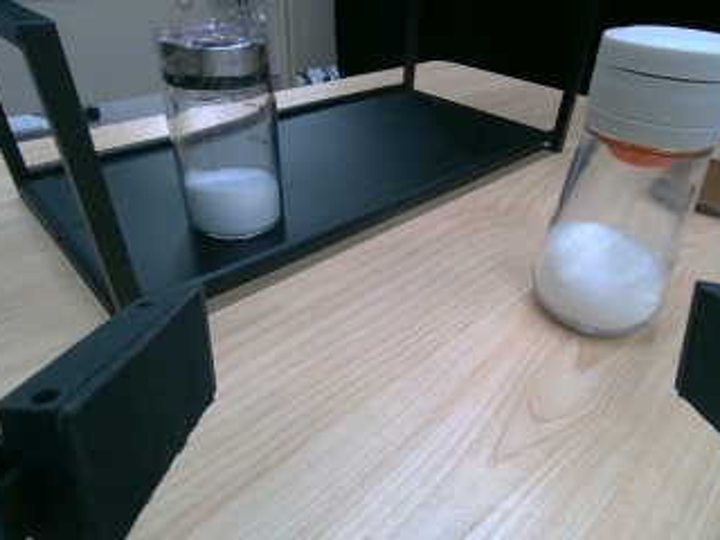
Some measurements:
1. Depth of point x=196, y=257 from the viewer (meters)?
0.307 m
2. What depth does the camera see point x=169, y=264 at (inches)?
11.9 in
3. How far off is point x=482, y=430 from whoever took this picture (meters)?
0.214 m
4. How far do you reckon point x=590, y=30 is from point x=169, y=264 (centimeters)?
36.5 cm
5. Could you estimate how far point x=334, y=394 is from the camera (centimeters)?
23.1 cm
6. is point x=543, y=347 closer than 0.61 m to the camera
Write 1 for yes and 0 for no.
1
